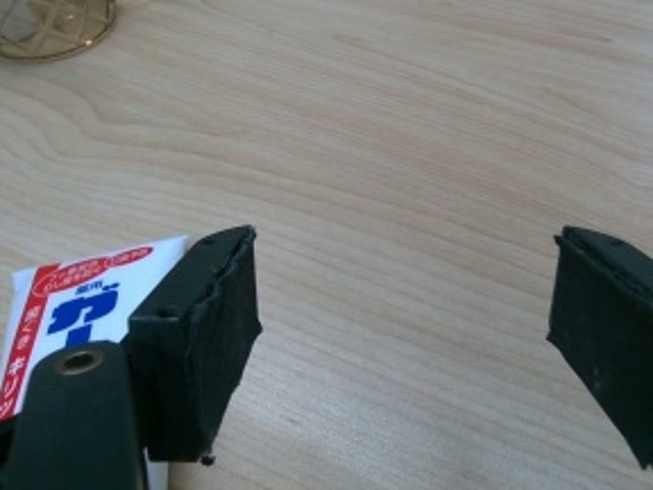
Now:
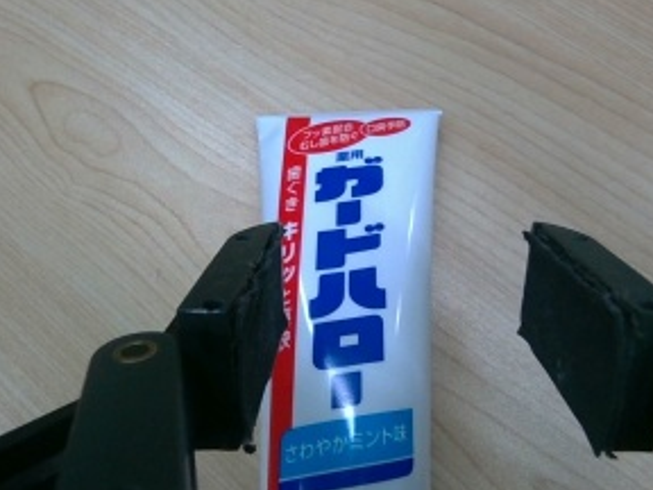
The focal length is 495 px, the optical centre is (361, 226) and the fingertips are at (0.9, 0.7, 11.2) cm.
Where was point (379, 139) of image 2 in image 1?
[120, 268]
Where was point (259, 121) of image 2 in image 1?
[15, 276]
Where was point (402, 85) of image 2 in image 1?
[162, 222]
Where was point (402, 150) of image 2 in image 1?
[140, 273]
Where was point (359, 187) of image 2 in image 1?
[92, 312]
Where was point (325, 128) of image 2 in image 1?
[71, 269]
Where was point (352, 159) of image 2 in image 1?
[91, 290]
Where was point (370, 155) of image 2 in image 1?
[108, 283]
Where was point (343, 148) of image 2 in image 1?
[84, 282]
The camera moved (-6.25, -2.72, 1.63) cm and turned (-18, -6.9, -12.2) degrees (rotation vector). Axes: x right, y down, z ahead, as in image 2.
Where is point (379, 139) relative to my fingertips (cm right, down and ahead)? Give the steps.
In image 1: (120, 268)
Lens distortion: small
With the camera's turn undone = (120, 268) rotated by (18, 6.9, 12.2) degrees = (196, 67)
Shift in x = 196 - 379 = -183 px
Pixels from centre = 196 - 361 = -165 px
Depth = (focal length * move right - pixels from centre * move ahead) / shift = (495 * (-6.25) - (-165) * 1.63) / (-183) = (-3093.75 - (-268.95)) / (-183) = -2824.8 / (-183) = 15.4 cm
Right of the camera = (x - centre x) * depth / focal length = (379 - 361) * 15.4 / 495 = 0.6 cm
Down from the camera = (y - centre y) * depth / focal length = (139 - 226) * 15.4 / 495 = -2.7 cm
Offset = (right, down, depth) - fingertips = (0.6, -2.7, 15.4) - (0.9, 0.7, 11.2) = (-0.3, -3.4, 4.2) cm
Between the fingers? no
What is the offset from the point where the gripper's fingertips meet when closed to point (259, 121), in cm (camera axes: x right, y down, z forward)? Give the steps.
In image 1: (15, 276)
Lens distortion: small
With the camera's turn undone = (15, 276) rotated by (18, 6.9, 12.2) degrees = (99, 55)
Shift in x = 99 - 259 = -160 px
Pixels from centre = 99 - 361 = -262 px
Depth = (focal length * move right - pixels from centre * move ahead) / shift = (495 * (-6.25) - (-262) * 1.63) / (-160) = (-3093.75 - (-427.06)) / (-160) = -2666.69 / (-160) = 16.7 cm
Right of the camera = (x - centre x) * depth / focal length = (259 - 361) * 16.7 / 495 = -3.4 cm
Down from the camera = (y - centre y) * depth / focal length = (121 - 226) * 16.7 / 495 = -3.5 cm
Offset = (right, down, depth) - fingertips = (-3.4, -3.5, 16.7) - (0.9, 0.7, 11.2) = (-4.3, -4.2, 5.5) cm
Between the fingers? no
